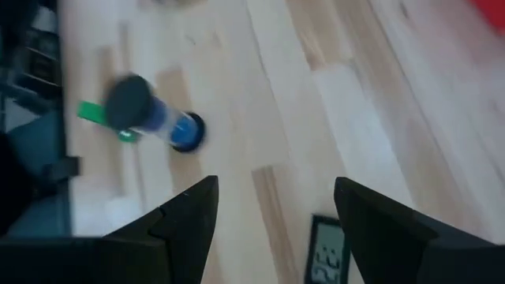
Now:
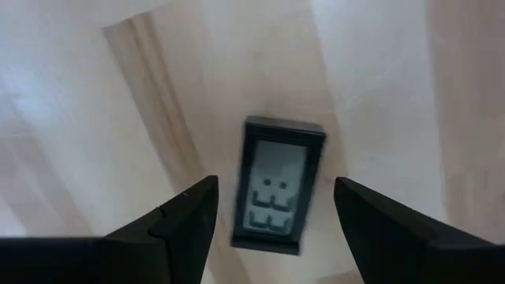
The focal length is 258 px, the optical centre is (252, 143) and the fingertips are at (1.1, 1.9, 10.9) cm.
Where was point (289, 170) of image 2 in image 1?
[336, 242]
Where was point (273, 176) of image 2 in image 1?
[327, 245]
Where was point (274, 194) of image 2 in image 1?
[329, 256]
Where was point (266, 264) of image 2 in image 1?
out of view
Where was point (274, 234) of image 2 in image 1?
out of view
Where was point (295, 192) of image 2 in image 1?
[340, 255]
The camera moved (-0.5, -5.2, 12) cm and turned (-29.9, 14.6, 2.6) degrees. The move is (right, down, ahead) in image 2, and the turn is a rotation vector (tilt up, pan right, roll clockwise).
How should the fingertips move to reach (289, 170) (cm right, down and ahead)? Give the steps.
Same point in image 1: (336, 242)
Lens distortion: small
Without the rotation = (336, 242) rotated by (29.9, -14.6, -2.6) degrees = (265, 99)
Disparity in y = 99 - 170 = -71 px
Pixels from centre = 99 - 143 = -44 px
Depth = (focal length * move down - pixels from centre * move ahead) / disparity = (258 * (-5.2) - (-44) * 12) / (-71) = (-1341.6 - (-528)) / (-71) = -813.6 / (-71) = 11.5 cm
Right of the camera = (x - centre x) * depth / focal length = (289 - 252) * 11.5 / 258 = 1.6 cm
Down from the camera = (y - centre y) * depth / focal length = (170 - 143) * 11.5 / 258 = 1.2 cm
From the fingertips = (right, down, depth) - fingertips = (1.6, 1.2, 11.5) - (1.1, 1.9, 10.9) = (0.5, -0.7, 0.6) cm
Is that point where the fingertips would close? maybe
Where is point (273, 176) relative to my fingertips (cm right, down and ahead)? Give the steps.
Same point in image 1: (327, 245)
Lens distortion: small
Without the rotation = (327, 245) rotated by (29.9, -14.6, -2.6) degrees = (257, 102)
Disparity in y = 102 - 176 = -74 px
Pixels from centre = 102 - 143 = -41 px
Depth = (focal length * move down - pixels from centre * move ahead) / disparity = (258 * (-5.2) - (-41) * 12) / (-74) = (-1341.6 - (-492)) / (-74) = -849.6 / (-74) = 11.5 cm
Right of the camera = (x - centre x) * depth / focal length = (273 - 252) * 11.5 / 258 = 0.9 cm
Down from the camera = (y - centre y) * depth / focal length = (176 - 143) * 11.5 / 258 = 1.5 cm
From the fingertips = (right, down, depth) - fingertips = (0.9, 1.5, 11.5) - (1.1, 1.9, 10.9) = (-0.2, -0.4, 0.6) cm
Is that point where the fingertips would close? maybe
